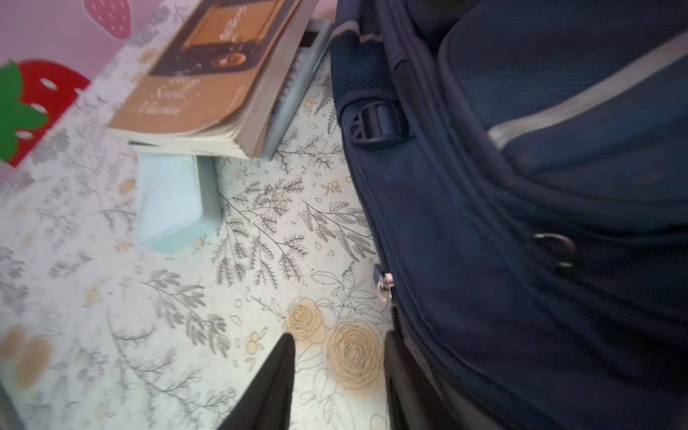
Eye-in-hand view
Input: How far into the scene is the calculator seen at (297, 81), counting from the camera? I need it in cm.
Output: Roughly 23.9 cm.
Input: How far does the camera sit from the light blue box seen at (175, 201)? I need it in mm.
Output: 207 mm or so.
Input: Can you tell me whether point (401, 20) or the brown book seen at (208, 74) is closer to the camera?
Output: That's point (401, 20).
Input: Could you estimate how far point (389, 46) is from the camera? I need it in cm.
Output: 15.7 cm or so.
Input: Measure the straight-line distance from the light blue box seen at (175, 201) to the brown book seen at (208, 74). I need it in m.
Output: approx 0.109 m
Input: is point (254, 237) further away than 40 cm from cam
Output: No.
